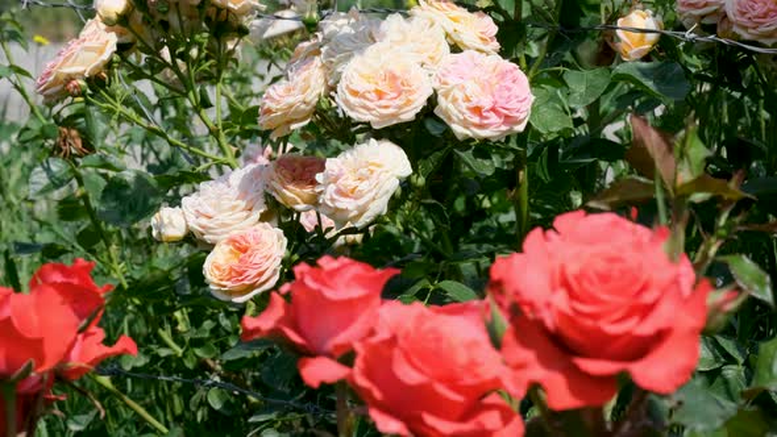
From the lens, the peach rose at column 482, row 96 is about 1344 mm away.
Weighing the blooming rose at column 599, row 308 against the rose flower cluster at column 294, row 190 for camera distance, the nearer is the blooming rose.
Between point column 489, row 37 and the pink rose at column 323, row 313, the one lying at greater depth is point column 489, row 37.
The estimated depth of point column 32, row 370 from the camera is 995 mm.
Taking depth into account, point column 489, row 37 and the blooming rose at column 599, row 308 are 581 mm apart.
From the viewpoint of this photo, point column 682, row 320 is 892 mm away.
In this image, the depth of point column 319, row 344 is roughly 978 mm.
